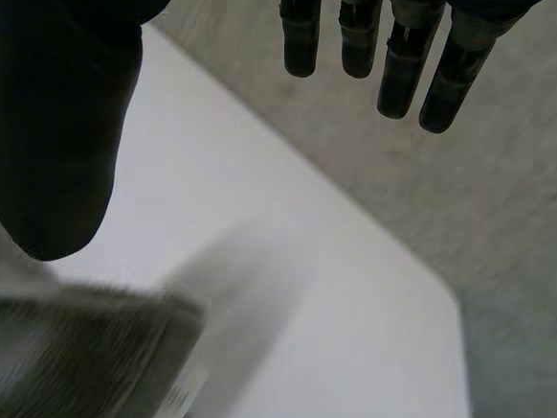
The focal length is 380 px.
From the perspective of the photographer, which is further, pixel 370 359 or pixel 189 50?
pixel 189 50

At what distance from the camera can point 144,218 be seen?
371mm

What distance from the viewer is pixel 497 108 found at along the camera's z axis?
0.53 m

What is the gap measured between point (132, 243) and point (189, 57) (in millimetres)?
436

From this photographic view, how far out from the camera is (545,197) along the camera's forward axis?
21.24 inches

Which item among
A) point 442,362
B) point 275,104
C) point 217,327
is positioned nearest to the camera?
point 217,327

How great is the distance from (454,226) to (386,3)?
0.35 m

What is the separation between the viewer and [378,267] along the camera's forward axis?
0.55 m

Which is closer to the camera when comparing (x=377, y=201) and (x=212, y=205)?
(x=212, y=205)

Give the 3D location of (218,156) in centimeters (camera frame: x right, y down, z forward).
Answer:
(-7.9, -6.9, 50.3)

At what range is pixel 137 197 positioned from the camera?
0.38 m

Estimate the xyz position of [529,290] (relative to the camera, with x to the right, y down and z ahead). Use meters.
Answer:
(0.403, 0.131, 0.592)

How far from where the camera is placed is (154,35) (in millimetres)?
639

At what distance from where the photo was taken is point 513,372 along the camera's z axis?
0.65 m

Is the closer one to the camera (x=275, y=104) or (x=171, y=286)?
(x=171, y=286)

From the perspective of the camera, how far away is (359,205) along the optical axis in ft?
2.11

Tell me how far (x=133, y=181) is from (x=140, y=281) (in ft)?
0.39

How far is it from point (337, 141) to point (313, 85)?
0.319 ft

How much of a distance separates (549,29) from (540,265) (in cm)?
33.8

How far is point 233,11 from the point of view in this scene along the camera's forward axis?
24.14 inches

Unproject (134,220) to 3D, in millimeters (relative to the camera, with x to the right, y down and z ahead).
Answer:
(-138, 11, 362)

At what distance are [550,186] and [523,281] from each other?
159mm

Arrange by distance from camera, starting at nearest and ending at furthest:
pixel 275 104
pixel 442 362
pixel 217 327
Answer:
pixel 217 327
pixel 442 362
pixel 275 104
